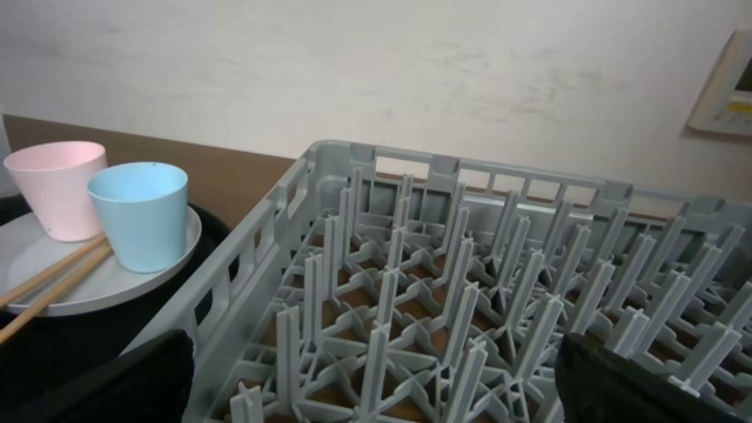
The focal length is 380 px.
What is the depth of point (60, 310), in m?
0.298
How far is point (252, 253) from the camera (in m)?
0.279
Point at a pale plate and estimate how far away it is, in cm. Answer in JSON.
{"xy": [113, 286], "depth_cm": 33.7}
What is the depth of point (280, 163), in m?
0.626
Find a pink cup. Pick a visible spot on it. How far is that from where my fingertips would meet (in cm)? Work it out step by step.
Where the fingertips would meet: pixel (371, 350), depth ≈ 9.5 cm
Pink cup: pixel (61, 192), depth ≈ 34.9 cm
Forward = object depth - fingertip depth = 34.9 - 9.5 = 25.4 cm
Right of the fingertips ≈ -28.8 cm
Down from the fingertips ≈ -5.2 cm
Distance = sqrt(forward^2 + right^2 + down^2) = sqrt(25.4^2 + (-28.8)^2 + (-5.2)^2) = 38.8 cm
